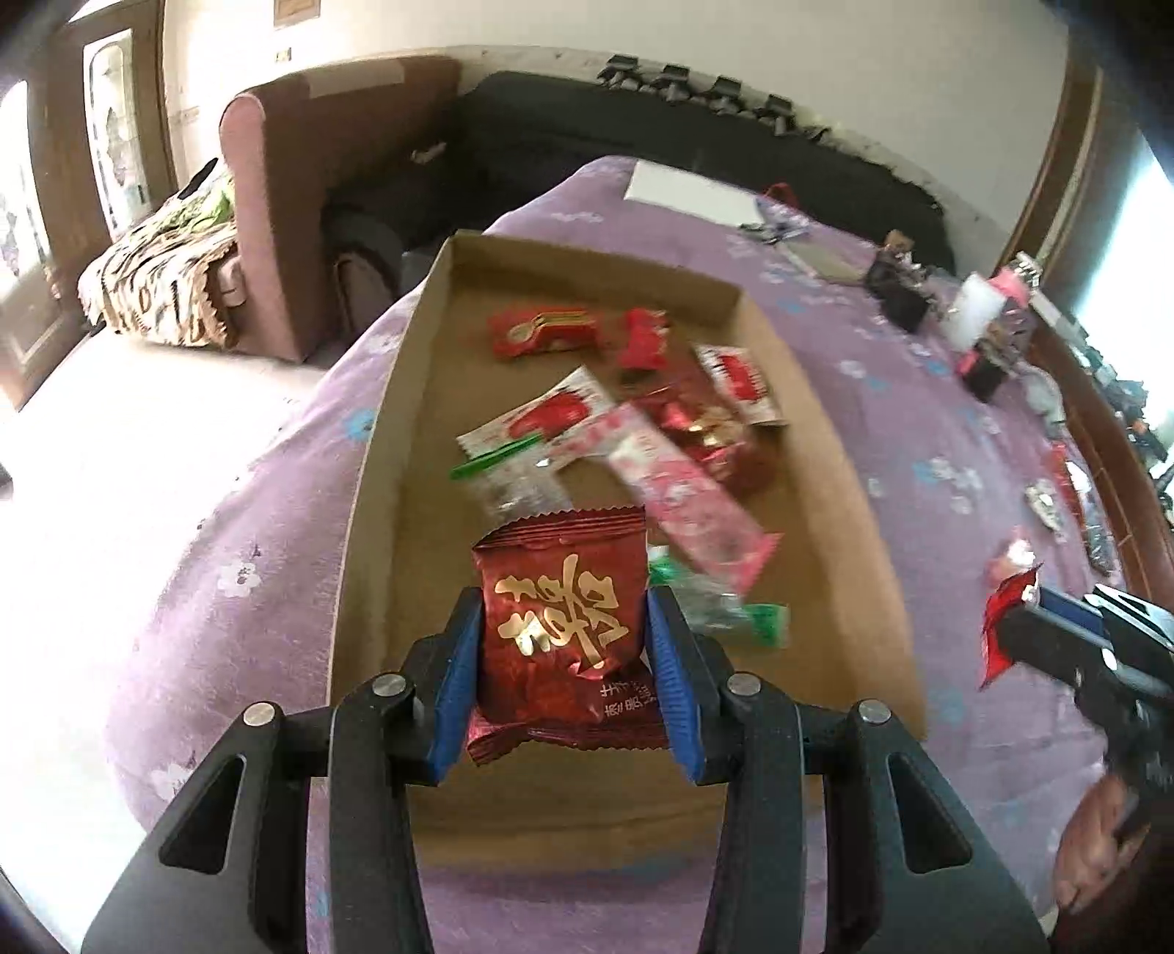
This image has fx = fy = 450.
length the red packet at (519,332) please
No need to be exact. ~6 cm
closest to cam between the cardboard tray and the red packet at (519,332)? the cardboard tray
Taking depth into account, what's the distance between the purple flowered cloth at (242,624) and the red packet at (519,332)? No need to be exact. ~19 cm
